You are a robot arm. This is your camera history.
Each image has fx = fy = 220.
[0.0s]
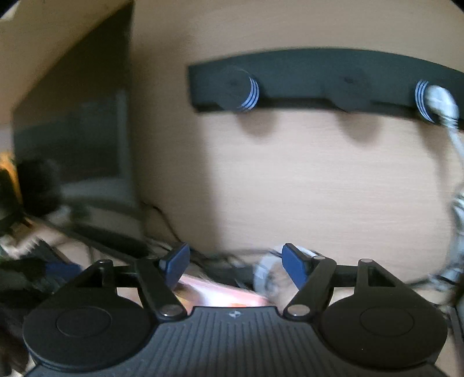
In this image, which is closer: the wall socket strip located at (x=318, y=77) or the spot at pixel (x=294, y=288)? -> The wall socket strip located at (x=318, y=77).
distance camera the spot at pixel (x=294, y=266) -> 4.1 inches.
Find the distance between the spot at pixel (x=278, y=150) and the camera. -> 11.8 inches.
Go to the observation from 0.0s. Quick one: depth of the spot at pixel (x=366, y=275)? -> 2.8 inches.
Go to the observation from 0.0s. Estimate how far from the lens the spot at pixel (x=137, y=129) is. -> 15.4 inches.
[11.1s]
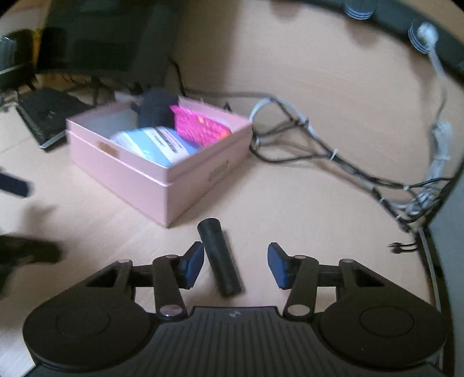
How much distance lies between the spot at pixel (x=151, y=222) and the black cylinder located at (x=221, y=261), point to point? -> 3.5 inches.
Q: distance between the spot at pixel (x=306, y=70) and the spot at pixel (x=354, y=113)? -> 4.7 inches.
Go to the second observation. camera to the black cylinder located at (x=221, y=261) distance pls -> 7.0 inches.
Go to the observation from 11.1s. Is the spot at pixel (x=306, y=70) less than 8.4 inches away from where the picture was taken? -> No.
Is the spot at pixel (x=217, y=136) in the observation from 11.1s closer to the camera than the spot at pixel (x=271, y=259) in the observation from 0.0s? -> Yes.
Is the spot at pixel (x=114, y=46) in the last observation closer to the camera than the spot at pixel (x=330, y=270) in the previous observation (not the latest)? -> No.
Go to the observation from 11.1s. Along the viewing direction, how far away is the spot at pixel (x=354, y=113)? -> 13.1 inches.
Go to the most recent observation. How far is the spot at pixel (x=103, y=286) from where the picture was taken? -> 2.5 inches.
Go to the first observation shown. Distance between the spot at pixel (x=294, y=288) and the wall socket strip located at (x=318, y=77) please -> 13.7 inches.
